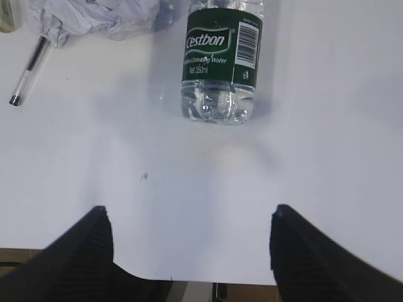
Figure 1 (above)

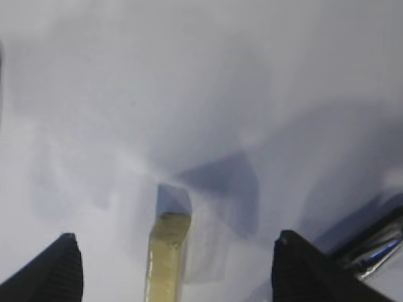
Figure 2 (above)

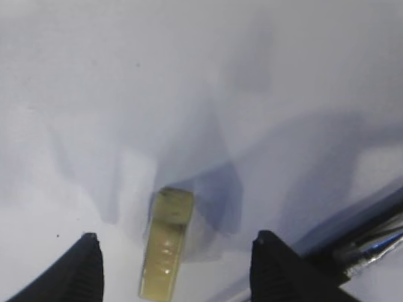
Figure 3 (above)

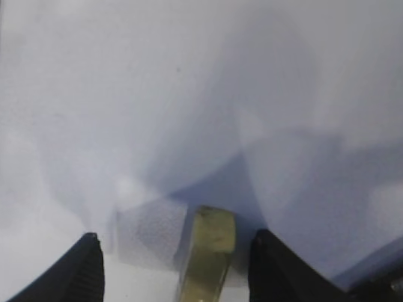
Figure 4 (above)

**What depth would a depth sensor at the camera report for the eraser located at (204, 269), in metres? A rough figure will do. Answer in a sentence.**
Its depth is about 0.10 m.

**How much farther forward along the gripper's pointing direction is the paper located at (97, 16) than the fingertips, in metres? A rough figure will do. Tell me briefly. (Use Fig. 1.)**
Around 0.19 m forward.

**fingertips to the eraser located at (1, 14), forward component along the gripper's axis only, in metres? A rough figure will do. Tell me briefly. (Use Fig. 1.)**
Looks like 0.24 m.

